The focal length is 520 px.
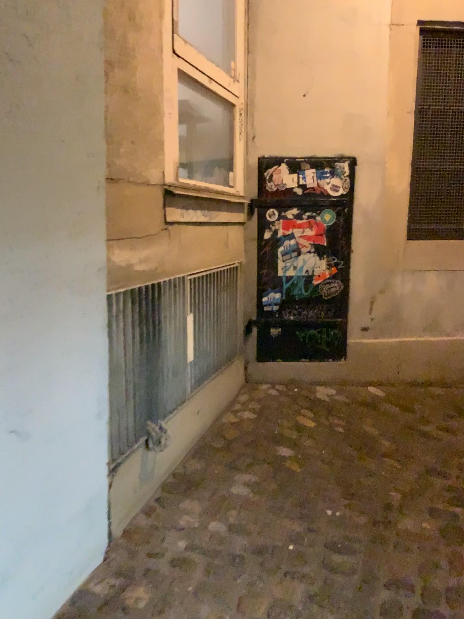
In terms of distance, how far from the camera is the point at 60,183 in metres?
1.41

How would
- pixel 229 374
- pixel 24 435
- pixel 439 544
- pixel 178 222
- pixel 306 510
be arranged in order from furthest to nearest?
pixel 229 374, pixel 178 222, pixel 306 510, pixel 439 544, pixel 24 435

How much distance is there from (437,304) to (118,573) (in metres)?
2.46

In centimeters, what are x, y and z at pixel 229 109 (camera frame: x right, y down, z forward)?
(-1, -103, 275)

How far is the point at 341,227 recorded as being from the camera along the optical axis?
3166 mm

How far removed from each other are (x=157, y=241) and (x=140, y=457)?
2.74 feet

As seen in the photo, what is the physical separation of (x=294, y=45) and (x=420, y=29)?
802 mm

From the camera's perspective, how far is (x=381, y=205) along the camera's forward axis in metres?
3.14

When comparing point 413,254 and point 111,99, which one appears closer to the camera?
point 111,99

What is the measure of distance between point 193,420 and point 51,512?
110 centimetres

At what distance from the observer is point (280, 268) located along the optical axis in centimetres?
316

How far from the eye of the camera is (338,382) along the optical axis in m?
3.29

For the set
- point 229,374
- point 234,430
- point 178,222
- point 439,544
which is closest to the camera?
point 439,544

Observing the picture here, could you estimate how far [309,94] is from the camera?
9.88 ft

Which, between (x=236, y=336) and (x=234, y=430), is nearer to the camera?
(x=234, y=430)

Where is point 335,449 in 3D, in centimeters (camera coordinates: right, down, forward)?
(52, 72, 254)

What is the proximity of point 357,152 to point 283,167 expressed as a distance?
459 millimetres

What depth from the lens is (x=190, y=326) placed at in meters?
2.46

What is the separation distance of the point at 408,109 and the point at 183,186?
160 centimetres

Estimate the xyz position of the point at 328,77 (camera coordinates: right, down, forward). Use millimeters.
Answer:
(567, -1308, 2998)

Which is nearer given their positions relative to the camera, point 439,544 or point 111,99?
point 111,99

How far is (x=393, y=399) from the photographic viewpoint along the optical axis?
10.3 feet

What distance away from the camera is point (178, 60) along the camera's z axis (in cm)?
219
